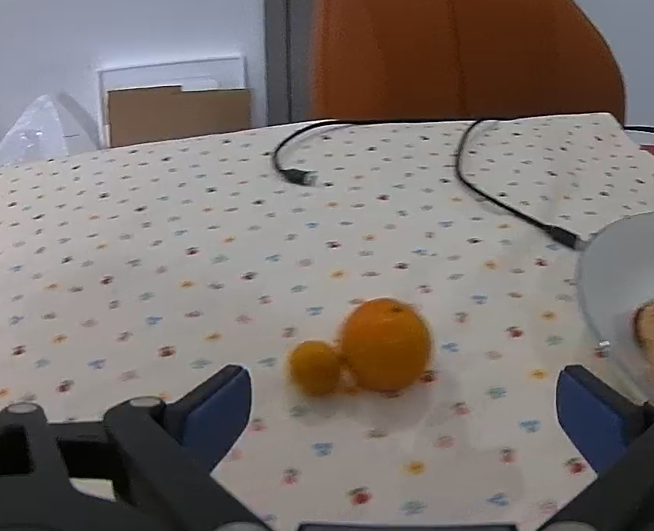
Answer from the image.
What's the difference between how far the padded orange chair at (x=459, y=39) is and how far the round orange at (x=387, y=345) is from the camera?
(a) 0.223 m (b) 0.432 m
b
How far is the smaller orange fruit at (x=317, y=367) from where the picture was taken?
(a) 0.160 m (b) 0.106 m (c) 0.242 m
c
What depth does the camera see the cream cloth at (x=112, y=280) at?
(a) 0.695 m (b) 0.325 m
b
What's the depth to pixel (x=611, y=418)?
(a) 0.101 m (b) 0.029 m (c) 0.054 m (d) 0.015 m
a
what depth is pixel (x=90, y=23) at
(a) 1.477 m (b) 0.414 m (c) 0.782 m (d) 0.219 m
a
